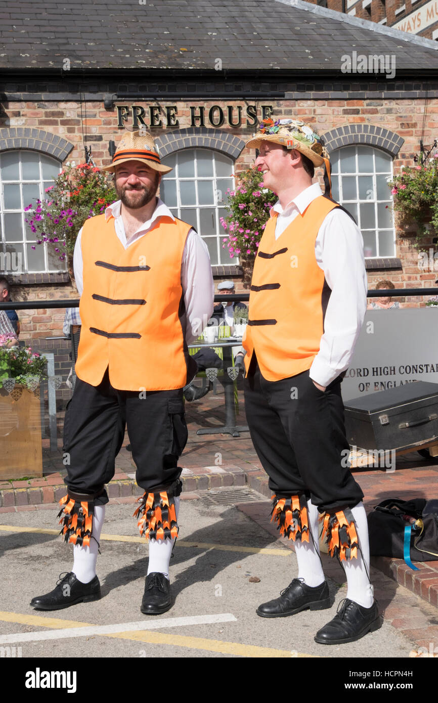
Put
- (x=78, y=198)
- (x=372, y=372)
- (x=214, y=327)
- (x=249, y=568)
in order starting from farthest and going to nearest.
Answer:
(x=78, y=198)
(x=214, y=327)
(x=372, y=372)
(x=249, y=568)

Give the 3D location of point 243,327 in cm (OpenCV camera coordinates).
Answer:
(26, -26, 869)

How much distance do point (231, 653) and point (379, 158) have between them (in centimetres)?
1353

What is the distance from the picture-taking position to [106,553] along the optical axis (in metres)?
4.39

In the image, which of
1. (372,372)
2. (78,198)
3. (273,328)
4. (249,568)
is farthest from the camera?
(78,198)

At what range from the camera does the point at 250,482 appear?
19.2 ft

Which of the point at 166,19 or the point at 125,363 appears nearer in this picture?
the point at 125,363

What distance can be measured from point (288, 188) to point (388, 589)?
191cm

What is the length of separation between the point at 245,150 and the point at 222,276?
2.38m

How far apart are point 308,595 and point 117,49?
1280 centimetres

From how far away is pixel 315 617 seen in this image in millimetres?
3426

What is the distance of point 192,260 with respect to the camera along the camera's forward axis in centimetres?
364

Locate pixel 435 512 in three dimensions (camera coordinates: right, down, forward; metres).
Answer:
(1.09, 0.81, 3.98)

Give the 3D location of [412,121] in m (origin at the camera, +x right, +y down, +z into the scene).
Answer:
(3.73, -4.44, 15.23)

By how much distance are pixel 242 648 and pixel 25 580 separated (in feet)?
4.54

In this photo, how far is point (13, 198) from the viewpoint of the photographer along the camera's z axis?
45.4ft

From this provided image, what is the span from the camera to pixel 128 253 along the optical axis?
3527mm

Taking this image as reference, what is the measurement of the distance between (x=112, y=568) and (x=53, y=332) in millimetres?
9616

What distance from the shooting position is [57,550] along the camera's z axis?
445 centimetres

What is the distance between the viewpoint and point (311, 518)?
11.6ft

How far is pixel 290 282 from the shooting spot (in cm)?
320

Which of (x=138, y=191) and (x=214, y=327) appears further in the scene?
(x=214, y=327)

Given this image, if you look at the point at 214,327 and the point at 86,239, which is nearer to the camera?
the point at 86,239
